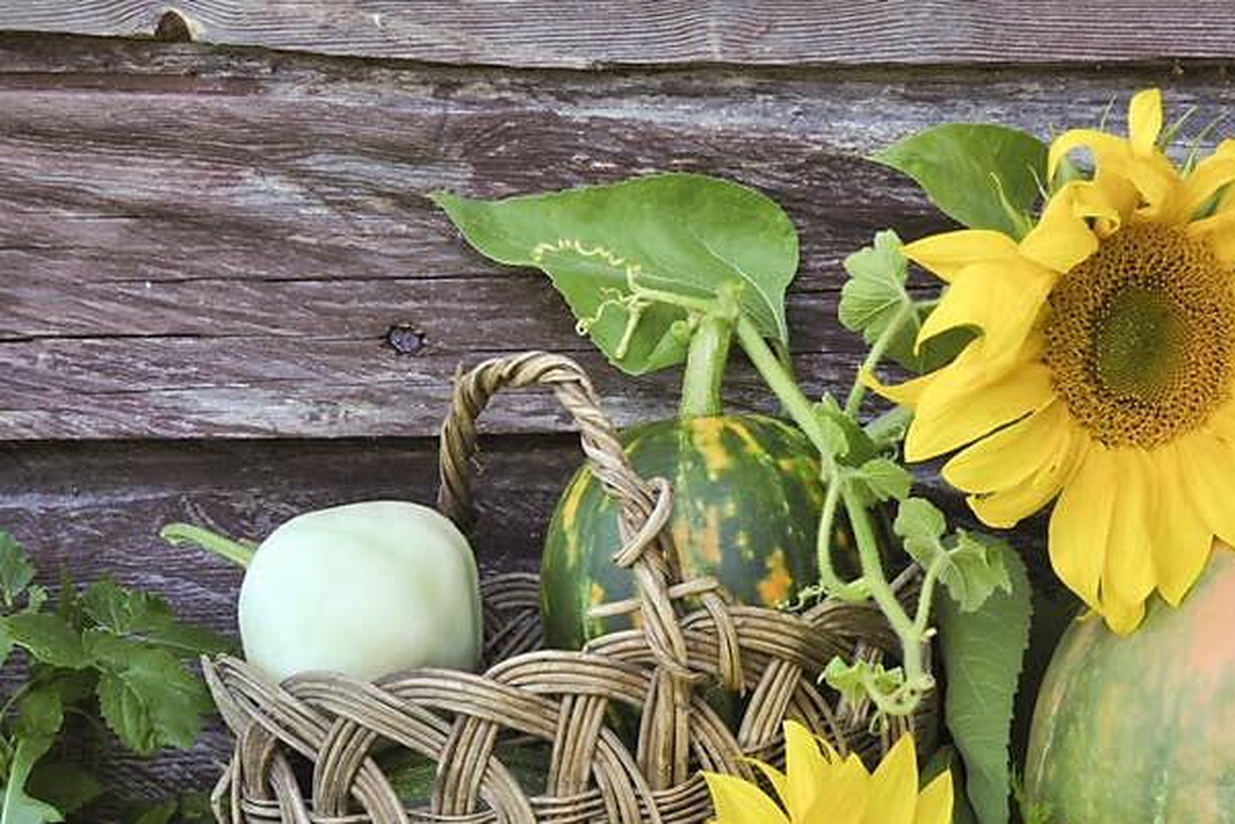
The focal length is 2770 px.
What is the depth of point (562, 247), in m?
1.39
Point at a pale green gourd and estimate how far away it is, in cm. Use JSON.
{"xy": [352, 592], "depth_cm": 125.7}
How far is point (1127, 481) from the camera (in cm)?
127.6
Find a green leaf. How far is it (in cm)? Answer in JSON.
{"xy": [644, 257], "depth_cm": 140.5}
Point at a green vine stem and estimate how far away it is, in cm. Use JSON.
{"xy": [859, 527], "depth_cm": 126.9}
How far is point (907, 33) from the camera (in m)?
1.42
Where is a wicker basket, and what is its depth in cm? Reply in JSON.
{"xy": [555, 705], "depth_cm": 121.4}
